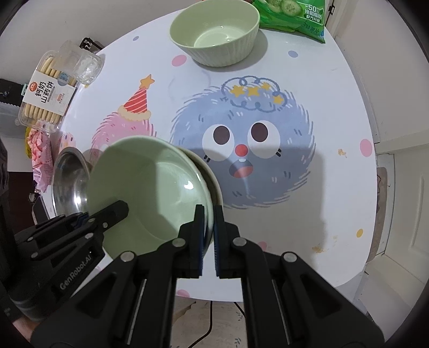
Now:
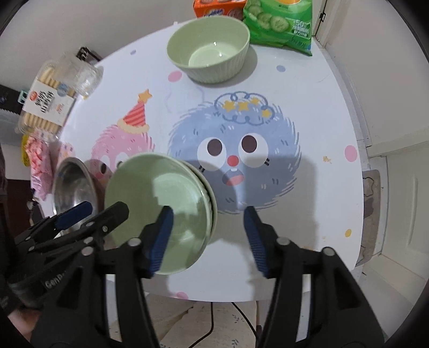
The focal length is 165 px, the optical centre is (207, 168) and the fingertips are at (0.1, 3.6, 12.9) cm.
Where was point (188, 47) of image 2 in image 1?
[194, 29]
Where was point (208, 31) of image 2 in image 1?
[215, 13]
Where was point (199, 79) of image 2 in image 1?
[205, 62]
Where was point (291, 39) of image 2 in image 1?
[303, 24]
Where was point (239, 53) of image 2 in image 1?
[248, 34]
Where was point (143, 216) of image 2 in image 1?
[140, 208]
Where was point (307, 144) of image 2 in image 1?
[321, 135]
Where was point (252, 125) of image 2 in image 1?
[263, 112]
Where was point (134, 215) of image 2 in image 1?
[132, 207]
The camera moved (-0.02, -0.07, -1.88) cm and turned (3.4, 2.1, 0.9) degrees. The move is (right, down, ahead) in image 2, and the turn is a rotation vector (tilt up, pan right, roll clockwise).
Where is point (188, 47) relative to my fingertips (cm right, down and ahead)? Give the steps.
In image 1: (194, 29)
Lens distortion: too large to triangulate
Depth by eye ~ 21.4 cm
Right of the camera ~ -3.0 cm
Down from the camera ~ -19.6 cm
From the fingertips = (right, down, depth) - fingertips = (-3.0, -19.6, 21.4) - (0.1, 3.6, 12.9) = (-3.1, -23.2, 8.5) cm
Between the fingers? no
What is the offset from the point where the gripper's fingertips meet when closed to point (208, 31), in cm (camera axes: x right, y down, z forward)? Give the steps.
In image 1: (215, 13)
Lens distortion: too large to triangulate
Depth by eye ~ 19.6 cm
Right of the camera ~ 0.2 cm
Down from the camera ~ -21.7 cm
From the fingertips = (right, down, depth) - fingertips = (0.2, -21.7, 19.6) - (0.1, 3.6, 12.9) = (0.1, -25.3, 6.7) cm
Between the fingers? no
